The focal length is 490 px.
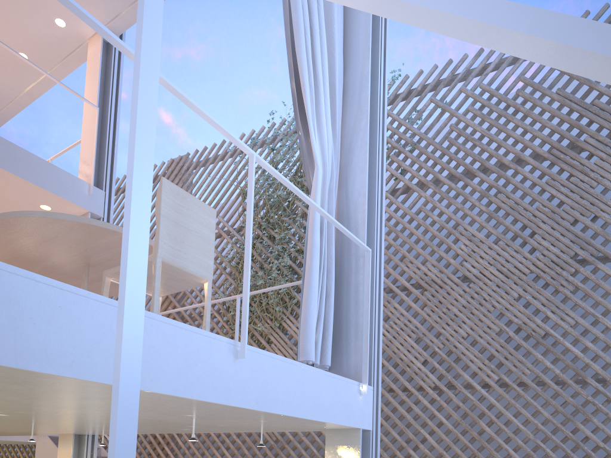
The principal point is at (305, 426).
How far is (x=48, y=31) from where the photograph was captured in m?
3.06

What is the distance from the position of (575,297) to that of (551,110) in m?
1.29

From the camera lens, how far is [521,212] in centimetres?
328

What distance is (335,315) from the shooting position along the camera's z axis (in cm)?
187

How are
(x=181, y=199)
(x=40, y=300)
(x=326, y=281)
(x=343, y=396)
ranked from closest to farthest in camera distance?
1. (x=40, y=300)
2. (x=181, y=199)
3. (x=343, y=396)
4. (x=326, y=281)

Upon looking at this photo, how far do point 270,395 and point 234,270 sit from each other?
11.0 ft

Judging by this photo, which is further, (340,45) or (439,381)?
(439,381)

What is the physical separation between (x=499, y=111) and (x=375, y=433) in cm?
291

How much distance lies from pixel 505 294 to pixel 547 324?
1.19 meters

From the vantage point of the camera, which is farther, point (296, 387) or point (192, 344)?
point (296, 387)

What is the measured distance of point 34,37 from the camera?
3.10 m

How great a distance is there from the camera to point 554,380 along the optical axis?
3152mm

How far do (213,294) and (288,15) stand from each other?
248cm

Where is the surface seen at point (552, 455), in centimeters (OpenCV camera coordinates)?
(154, 19, 307)

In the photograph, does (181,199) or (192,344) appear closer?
(192,344)

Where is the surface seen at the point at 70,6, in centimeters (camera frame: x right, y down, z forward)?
(-41, -74, 86)

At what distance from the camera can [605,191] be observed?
3.11 meters

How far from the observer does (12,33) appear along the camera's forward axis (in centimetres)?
308

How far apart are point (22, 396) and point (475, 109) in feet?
12.1

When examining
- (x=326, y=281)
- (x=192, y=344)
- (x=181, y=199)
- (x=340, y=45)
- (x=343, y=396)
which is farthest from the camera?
(x=340, y=45)

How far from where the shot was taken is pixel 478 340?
3338 mm

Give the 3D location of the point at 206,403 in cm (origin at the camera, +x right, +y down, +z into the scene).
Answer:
(-24, -6, 118)

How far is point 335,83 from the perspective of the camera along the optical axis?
1.86 metres
